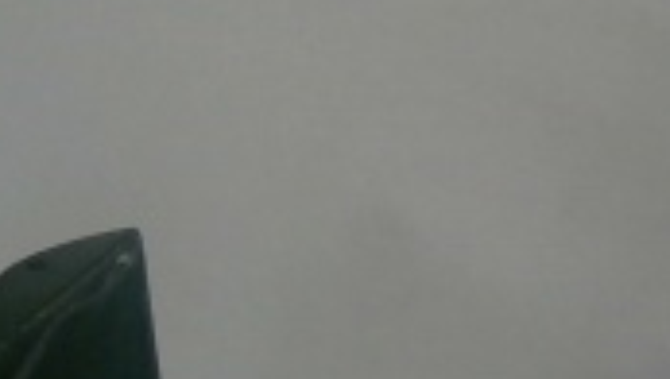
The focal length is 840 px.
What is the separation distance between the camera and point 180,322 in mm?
169

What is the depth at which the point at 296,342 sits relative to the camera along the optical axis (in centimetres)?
16.0

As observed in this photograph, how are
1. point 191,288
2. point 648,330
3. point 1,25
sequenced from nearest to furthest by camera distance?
1. point 648,330
2. point 191,288
3. point 1,25

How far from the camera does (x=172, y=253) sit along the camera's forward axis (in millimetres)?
179

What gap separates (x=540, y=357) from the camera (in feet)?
0.473

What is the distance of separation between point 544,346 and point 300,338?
0.045 metres

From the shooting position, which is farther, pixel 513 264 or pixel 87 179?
pixel 87 179

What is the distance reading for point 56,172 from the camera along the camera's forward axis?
199 mm

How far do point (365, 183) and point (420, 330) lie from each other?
1.39 inches

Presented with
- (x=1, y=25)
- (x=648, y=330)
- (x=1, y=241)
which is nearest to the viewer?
(x=648, y=330)

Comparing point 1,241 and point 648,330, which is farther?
point 1,241

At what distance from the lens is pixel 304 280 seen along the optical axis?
166 millimetres

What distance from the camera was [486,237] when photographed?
0.523 feet

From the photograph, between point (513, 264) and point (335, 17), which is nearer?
point (513, 264)

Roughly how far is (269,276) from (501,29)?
7.4 cm

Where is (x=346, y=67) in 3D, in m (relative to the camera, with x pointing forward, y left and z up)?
(0.192, -0.003, 0.027)

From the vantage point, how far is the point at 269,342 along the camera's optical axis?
161 mm

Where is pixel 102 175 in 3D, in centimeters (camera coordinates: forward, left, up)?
(19.4, 4.9, 0.3)

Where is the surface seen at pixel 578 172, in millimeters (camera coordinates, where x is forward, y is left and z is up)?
(161, -48, 3)

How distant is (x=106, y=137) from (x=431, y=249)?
0.082 metres

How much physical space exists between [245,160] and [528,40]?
0.218 ft

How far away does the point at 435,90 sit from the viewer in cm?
18.2

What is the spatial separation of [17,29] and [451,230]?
13.0 cm
